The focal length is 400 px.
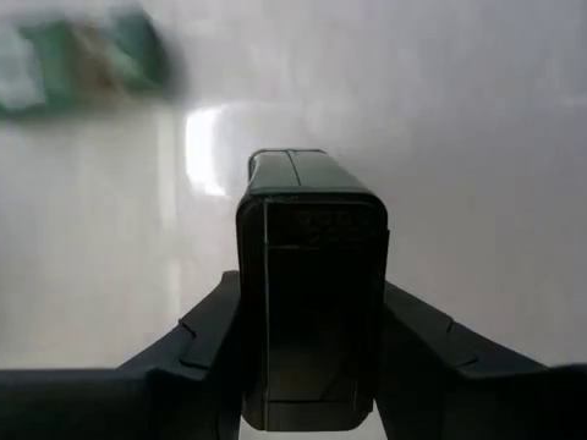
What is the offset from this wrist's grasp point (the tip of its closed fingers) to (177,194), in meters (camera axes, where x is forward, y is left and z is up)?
(0.122, 0.071, 0.035)

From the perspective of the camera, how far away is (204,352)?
0.06 m

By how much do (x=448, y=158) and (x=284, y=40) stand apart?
4.34 inches

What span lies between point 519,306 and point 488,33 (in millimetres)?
154

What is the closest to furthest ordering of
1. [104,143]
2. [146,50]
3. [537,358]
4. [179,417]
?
[179,417]
[146,50]
[104,143]
[537,358]

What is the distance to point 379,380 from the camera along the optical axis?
8.6 cm

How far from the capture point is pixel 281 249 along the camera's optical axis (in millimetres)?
79

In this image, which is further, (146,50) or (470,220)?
(470,220)

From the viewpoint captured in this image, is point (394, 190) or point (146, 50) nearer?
point (146, 50)

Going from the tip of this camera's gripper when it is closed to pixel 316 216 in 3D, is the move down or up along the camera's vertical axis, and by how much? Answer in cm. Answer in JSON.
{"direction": "up", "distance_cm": 2.1}

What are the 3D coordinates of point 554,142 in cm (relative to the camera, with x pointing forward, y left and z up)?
(22.3, -14.0, 4.2)

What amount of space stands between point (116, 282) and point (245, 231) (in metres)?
0.20

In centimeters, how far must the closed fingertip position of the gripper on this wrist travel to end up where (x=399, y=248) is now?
13.9

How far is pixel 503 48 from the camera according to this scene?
0.21 meters

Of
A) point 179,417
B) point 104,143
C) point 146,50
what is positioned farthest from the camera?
point 104,143

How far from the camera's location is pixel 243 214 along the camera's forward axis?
77 mm

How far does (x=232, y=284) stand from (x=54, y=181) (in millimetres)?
194

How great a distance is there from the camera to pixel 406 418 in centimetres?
7.4

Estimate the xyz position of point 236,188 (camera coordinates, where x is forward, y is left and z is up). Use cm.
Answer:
(23.0, 3.4, 1.8)

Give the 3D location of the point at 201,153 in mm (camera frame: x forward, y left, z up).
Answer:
(227, 54, 39)

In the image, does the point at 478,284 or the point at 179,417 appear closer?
the point at 179,417

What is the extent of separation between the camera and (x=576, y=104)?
0.22m

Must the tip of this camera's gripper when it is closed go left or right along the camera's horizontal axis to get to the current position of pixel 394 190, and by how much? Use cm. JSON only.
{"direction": "right", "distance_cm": 5.5}

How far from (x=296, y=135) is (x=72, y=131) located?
5.22 inches

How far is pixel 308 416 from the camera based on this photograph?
0.291 feet

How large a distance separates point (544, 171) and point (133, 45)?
0.22 metres

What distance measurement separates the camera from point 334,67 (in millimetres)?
217
